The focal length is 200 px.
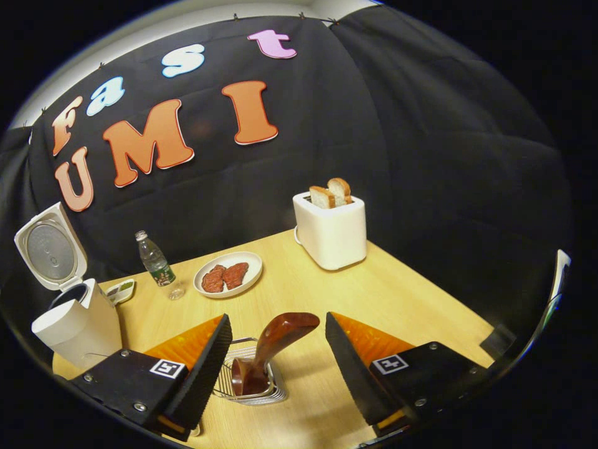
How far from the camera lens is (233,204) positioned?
0.70 metres

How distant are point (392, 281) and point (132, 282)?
83.2cm

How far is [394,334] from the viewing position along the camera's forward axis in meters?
0.25

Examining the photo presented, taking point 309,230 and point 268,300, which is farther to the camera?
point 309,230

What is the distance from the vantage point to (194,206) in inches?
25.75

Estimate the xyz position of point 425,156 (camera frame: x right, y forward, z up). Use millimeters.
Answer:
(485, 599, 288)

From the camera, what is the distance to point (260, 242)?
674 mm

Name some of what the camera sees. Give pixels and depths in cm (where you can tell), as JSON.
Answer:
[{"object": "dark wooden spoon", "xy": [276, 340]}, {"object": "small water bottle", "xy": [156, 265]}, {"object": "white rice cooker", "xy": [76, 321]}, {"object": "wooden table", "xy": [403, 299], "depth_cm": 31.2}, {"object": "white toaster", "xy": [332, 227], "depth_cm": 39.5}, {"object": "little dish", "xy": [121, 290], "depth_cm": 46.9}]

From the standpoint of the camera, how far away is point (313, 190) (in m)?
0.46

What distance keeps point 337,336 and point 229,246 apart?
701mm

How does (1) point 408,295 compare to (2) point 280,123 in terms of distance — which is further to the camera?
(2) point 280,123

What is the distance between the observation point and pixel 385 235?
3.048 ft

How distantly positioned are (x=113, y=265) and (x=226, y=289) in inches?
27.98

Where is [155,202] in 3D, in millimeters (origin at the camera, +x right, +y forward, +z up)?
(-530, 599, 99)

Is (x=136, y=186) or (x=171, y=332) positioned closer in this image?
(x=171, y=332)

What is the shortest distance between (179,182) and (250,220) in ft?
1.04

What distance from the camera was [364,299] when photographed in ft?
1.12

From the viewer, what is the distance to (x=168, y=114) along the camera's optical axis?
0.50m
